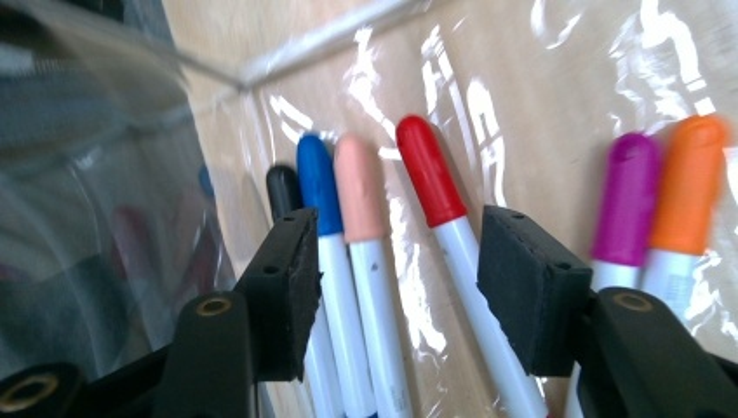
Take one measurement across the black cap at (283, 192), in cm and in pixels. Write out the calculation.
Real size ≈ 1.4 cm
Edge pixels: (269, 195), (300, 189)
Size in pixels = sqrt((300 - 269)^2 + (195 - 189)^2) = 32 px
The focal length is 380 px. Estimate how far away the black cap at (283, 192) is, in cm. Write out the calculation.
Depth = focal length * real size / size in pixels = 380 * 1.4 / 32 = 16.6 cm
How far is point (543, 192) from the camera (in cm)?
15.3
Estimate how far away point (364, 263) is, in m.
0.160
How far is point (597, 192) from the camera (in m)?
0.147
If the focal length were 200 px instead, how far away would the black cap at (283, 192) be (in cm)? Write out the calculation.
Depth = focal length * real size / size in pixels = 200 * 1.4 / 32 = 8.8 cm
